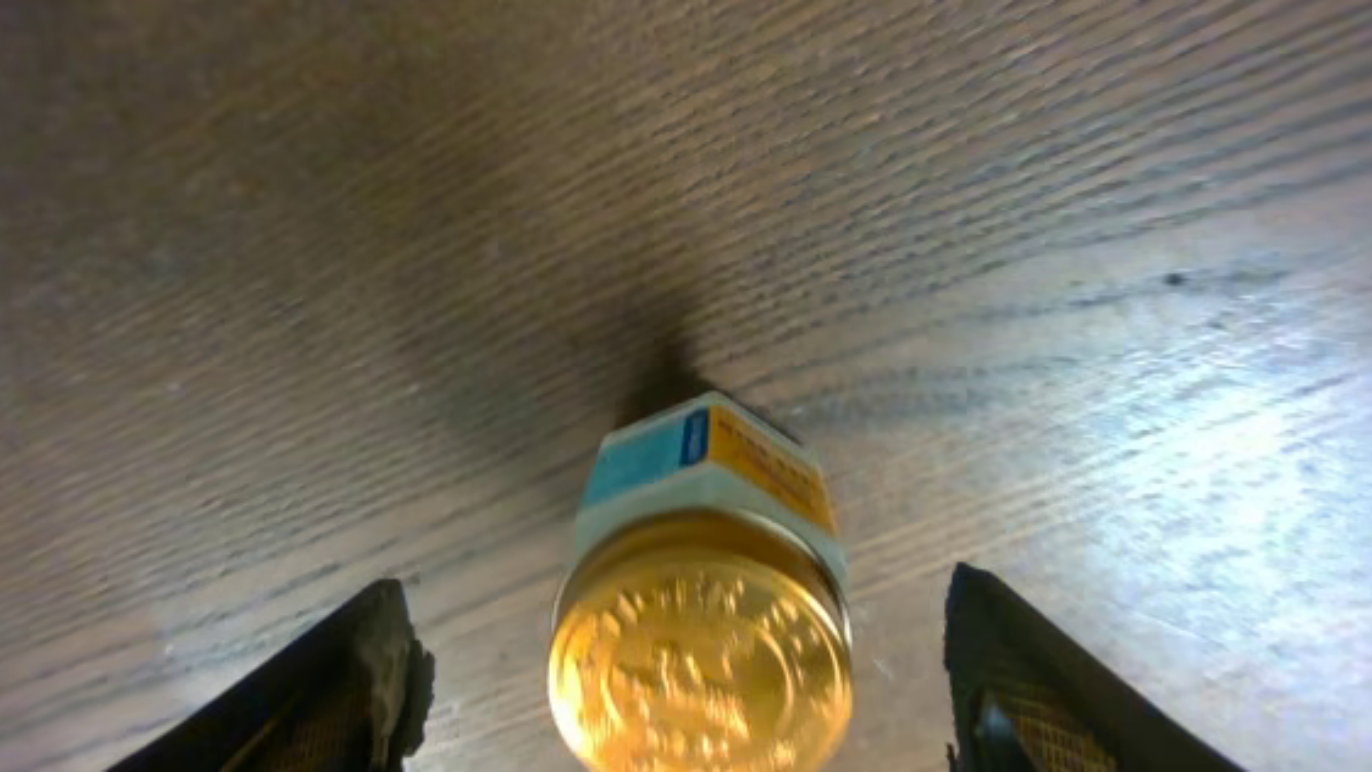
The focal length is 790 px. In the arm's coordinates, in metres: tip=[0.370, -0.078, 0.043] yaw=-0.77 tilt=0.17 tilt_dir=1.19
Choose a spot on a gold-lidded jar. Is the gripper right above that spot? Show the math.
Gold-lidded jar: at (699, 682)
Where the gripper would land: (646, 617)
Error right in the picture ~ 0.007 m
Error up in the picture ~ -0.009 m
Picture right, in the arm's axes = (cos(yaw), sin(yaw)) = (cos(-0.77), sin(-0.77)) = (0.718, -0.696)
Picture up, in the arm's axes = (-sin(yaw), cos(yaw)) = (0.696, 0.718)
Move = error right * picture right + error up * picture up = 0.007 * (0.718, -0.696) + (-0.009) * (0.696, 0.718) = (-0.001, -0.011) m
Target = tip + move = (0.370, -0.078) + (-0.001, -0.011) = (0.369, -0.089) m
Distance to move = sqrt((-0.001)**2 + (-0.011)**2) = 0.011 m
Lined up (within 0.02 m)? 0.011 < 0.02, so yes
